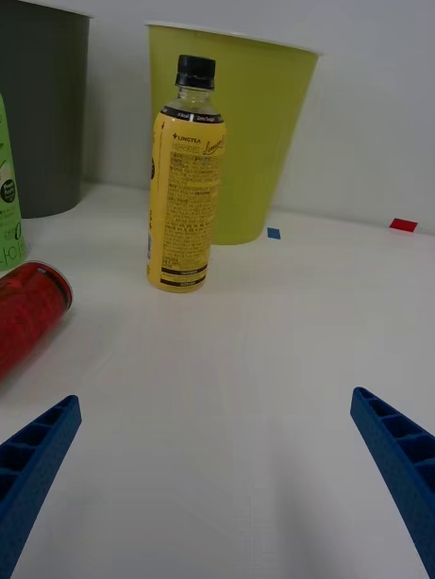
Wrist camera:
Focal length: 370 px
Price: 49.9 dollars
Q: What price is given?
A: 49.9 dollars
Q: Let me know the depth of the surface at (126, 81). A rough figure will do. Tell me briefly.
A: From the lens, the surface at (126, 81) is about 537 mm away.
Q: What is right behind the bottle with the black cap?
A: The yellow-green bin is right behind the bottle.
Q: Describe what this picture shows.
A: A yellow bottle with a black cap stands on a white surface in front of a yellow-green bin, with a dark gray bin, a red can and part of a green container to the left and blue gripper fingers at the bottom edges.
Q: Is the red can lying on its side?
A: Yes, it is.
